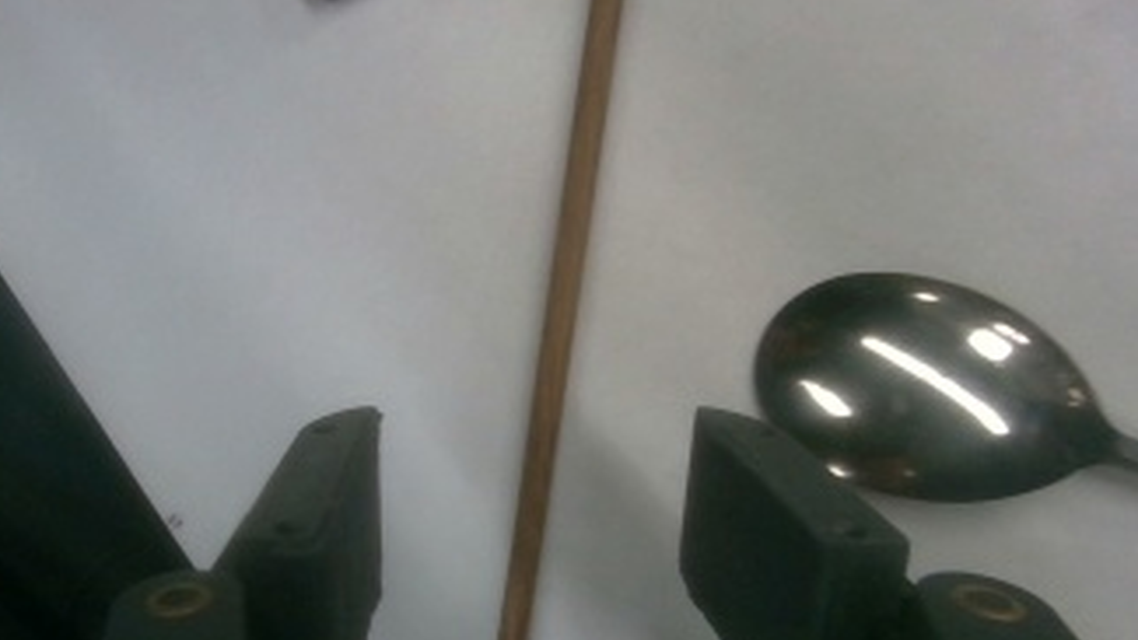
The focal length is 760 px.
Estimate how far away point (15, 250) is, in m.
0.157
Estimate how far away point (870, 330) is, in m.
0.130
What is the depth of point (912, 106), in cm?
13.4
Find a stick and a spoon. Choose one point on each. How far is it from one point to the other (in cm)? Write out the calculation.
Stick: at (597, 68), depth ≈ 14.1 cm
Spoon: at (915, 382), depth ≈ 12.9 cm
Gap in the image plane ≈ 7.9 cm
Depth gap = 14.1 − 12.9 = 1.2 cm
Straight-line distance = √(gap in the image plane² + depth gap²) = √(7.9² + 1.2²) = 8.0 cm
